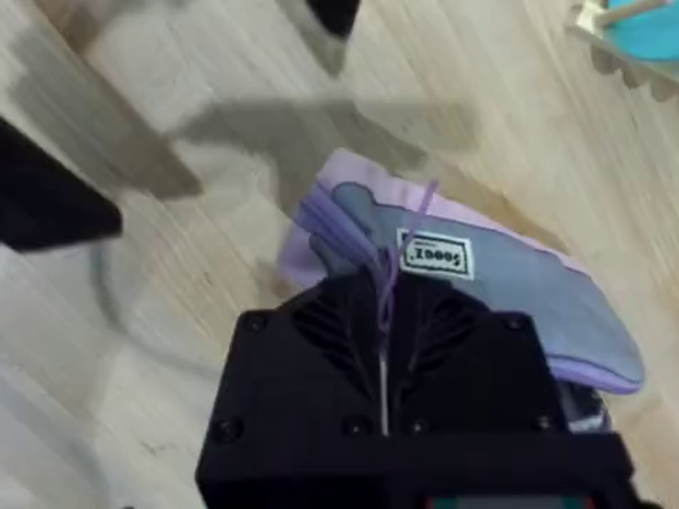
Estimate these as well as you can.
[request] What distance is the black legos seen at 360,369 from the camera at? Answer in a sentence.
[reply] No black legos in view, so I can't say.
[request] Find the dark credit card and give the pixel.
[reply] No dark credit card in view, so I can't say.
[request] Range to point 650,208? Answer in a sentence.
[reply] The camera is 0.351 meters from point 650,208.
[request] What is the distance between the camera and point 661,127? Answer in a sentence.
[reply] The camera is 0.338 meters from point 661,127.
